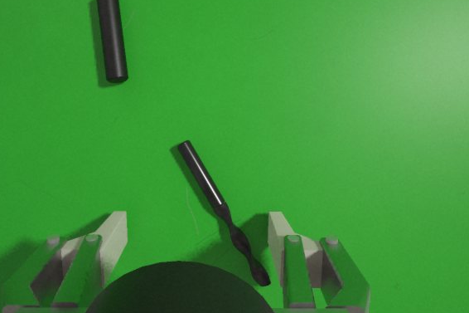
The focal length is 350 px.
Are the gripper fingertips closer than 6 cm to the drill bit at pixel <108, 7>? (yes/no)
No
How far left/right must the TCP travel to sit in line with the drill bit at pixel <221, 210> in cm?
For the fingers to line up with the drill bit at pixel <221, 210>, the hand should shift 1.2 cm right.
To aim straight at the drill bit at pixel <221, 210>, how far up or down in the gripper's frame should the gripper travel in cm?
Aligning the fingers with the drill bit at pixel <221, 210>, as seen in the wrist camera, takes a vertical move of 0.7 cm up.
